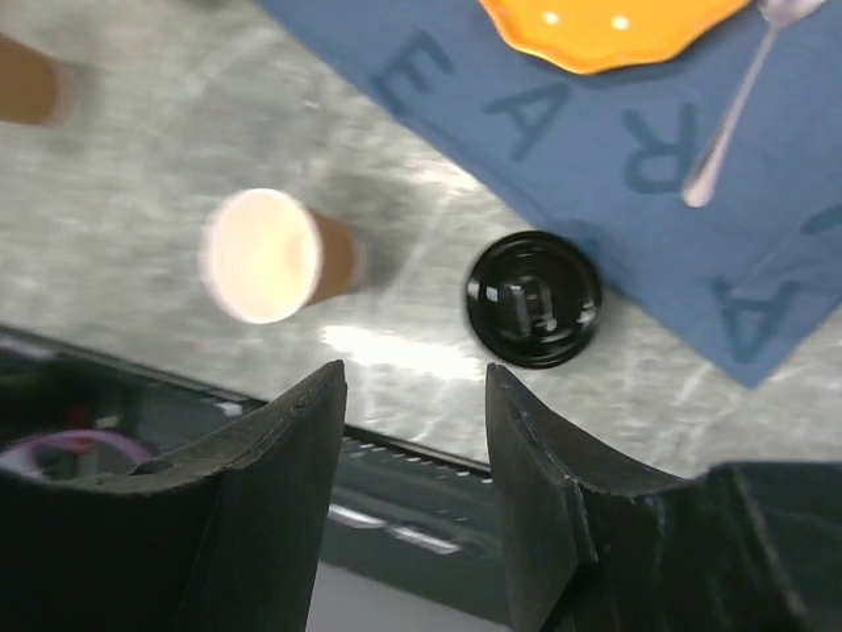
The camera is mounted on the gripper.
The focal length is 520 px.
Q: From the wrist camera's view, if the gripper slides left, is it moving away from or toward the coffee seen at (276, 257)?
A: toward
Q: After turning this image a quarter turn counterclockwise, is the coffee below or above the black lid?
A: below
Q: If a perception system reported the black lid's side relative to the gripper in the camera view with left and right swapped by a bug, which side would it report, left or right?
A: left
